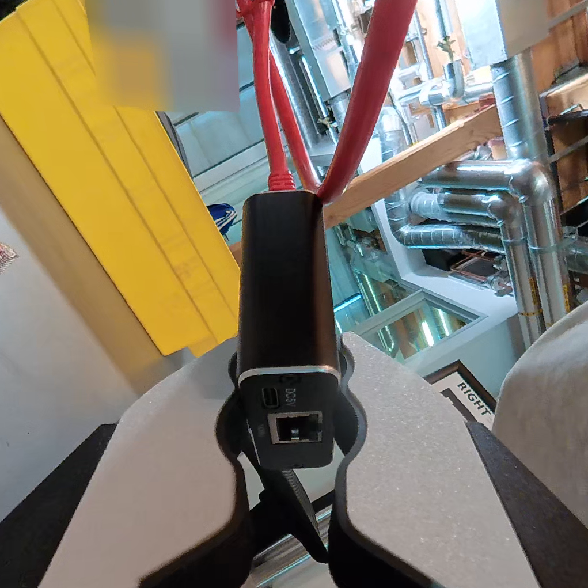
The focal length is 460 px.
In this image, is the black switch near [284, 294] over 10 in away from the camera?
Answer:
no
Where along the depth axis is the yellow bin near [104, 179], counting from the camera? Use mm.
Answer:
392 mm
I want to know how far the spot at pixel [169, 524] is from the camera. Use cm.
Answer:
6.7 cm
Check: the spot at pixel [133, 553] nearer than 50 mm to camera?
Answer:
no
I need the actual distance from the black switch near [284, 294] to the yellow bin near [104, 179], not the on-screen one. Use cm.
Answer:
33.2 cm
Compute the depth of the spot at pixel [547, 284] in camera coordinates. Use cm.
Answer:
278.3 cm
